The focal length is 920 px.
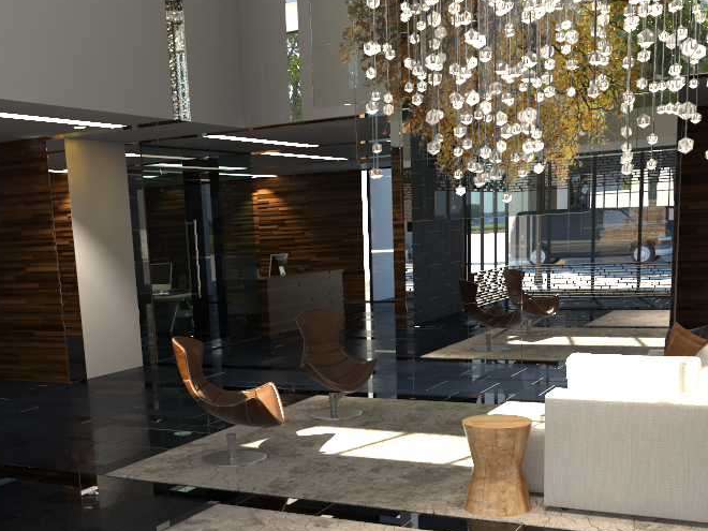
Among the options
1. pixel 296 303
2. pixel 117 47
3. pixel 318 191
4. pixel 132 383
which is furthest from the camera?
pixel 318 191

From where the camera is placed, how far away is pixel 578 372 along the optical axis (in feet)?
17.4

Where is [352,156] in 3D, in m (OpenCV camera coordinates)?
(-0.05, -1.81, 16.34)

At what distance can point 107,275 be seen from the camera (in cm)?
1136

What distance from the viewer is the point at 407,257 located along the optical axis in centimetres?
1018

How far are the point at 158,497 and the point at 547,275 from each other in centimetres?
513

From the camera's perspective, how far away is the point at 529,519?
506cm

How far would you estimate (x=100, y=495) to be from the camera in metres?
5.82

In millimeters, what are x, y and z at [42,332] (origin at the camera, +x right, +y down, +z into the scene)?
(-3689, 766, 10757)

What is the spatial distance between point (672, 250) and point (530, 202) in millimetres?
1494

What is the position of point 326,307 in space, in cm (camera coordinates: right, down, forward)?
(-49, 75, 1654)

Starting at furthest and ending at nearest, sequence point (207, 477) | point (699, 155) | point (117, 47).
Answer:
1. point (699, 155)
2. point (117, 47)
3. point (207, 477)

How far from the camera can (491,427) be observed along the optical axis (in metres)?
5.12

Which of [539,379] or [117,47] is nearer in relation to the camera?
[117,47]

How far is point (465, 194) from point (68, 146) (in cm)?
480

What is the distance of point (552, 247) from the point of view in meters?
9.50

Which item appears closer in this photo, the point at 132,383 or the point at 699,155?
the point at 132,383

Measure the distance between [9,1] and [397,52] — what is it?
3.46 meters

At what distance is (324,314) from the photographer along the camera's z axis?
334 inches

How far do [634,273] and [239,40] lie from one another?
5.04 meters

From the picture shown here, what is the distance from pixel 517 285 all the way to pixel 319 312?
230cm

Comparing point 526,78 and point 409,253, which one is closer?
point 526,78

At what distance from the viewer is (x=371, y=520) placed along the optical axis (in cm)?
513
